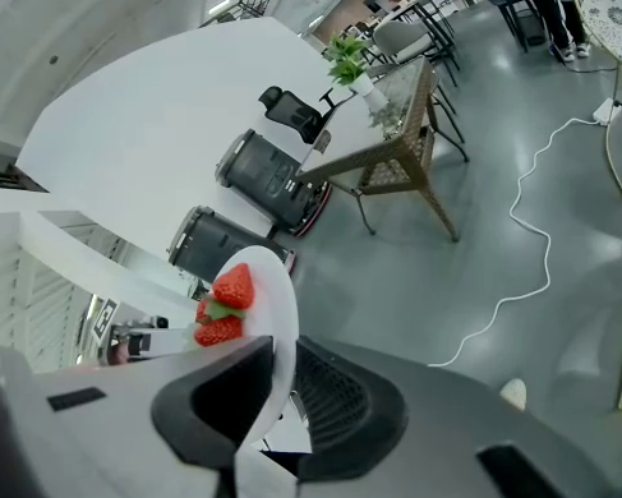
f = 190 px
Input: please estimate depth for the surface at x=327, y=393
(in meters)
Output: 0.076 m.
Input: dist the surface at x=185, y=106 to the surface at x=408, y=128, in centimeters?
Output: 239.9 cm.
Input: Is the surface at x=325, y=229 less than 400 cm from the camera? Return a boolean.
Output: True
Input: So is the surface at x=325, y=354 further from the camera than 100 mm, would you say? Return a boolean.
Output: False
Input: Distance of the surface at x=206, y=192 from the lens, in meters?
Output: 1.935 m.
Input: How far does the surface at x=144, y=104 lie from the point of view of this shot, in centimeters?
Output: 140.3 cm.
